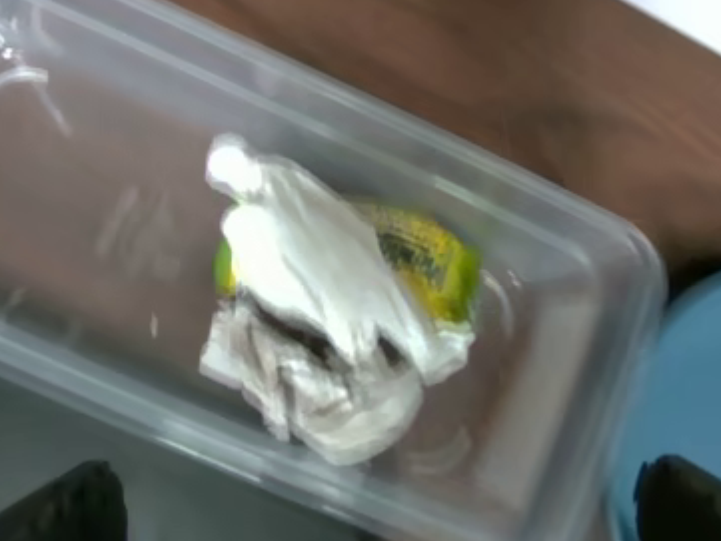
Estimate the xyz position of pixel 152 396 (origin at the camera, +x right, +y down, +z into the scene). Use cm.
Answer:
(-7.0, 4.2, 22.0)

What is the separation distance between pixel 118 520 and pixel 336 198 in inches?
7.86

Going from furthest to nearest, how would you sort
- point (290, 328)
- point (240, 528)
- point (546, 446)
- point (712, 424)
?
point (712, 424) → point (240, 528) → point (290, 328) → point (546, 446)

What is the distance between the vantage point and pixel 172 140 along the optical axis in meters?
0.318

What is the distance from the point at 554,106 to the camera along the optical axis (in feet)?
1.151

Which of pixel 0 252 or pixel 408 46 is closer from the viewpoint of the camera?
pixel 0 252

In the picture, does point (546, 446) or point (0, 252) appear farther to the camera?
point (0, 252)

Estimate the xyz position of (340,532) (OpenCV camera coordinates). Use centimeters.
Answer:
(-0.9, 12.2, 30.3)

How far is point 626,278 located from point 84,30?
0.263 m

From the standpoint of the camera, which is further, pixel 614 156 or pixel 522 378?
pixel 614 156

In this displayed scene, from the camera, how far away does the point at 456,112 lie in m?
0.343

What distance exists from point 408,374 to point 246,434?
0.253 ft

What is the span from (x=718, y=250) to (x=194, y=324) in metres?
0.281

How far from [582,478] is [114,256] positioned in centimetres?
22.5

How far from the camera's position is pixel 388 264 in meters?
0.284

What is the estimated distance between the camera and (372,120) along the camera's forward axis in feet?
0.809

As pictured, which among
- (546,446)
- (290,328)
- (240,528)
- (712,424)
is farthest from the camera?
(712,424)

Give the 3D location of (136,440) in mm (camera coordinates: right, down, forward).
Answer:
(-101, 77, 297)

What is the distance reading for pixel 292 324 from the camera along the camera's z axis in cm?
27.5

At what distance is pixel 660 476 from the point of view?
8.5 centimetres

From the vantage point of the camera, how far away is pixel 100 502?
91mm

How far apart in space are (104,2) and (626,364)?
237 mm

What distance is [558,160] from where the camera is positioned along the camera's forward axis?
347 millimetres
